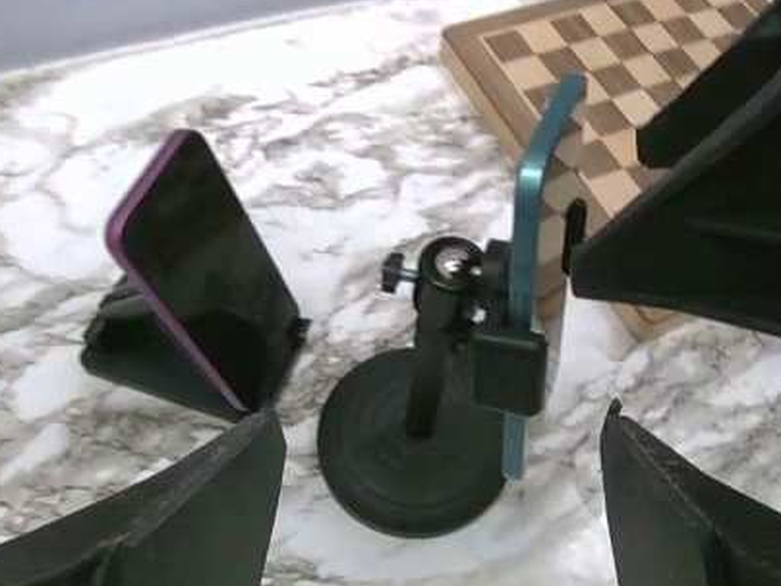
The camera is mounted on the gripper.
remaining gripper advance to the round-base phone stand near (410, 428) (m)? 0.142 m
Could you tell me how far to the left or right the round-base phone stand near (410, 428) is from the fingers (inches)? left 1.0 in
